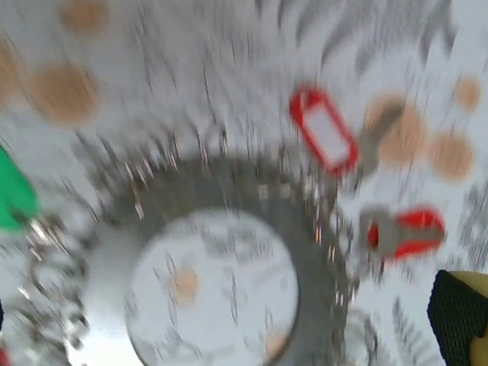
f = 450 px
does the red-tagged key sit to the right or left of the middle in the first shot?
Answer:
Right
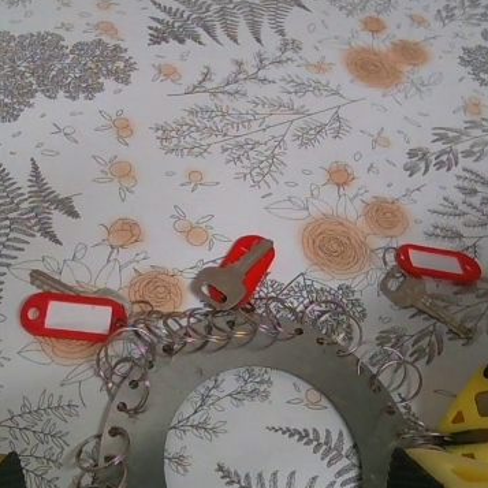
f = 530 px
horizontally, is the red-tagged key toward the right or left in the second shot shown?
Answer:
Left
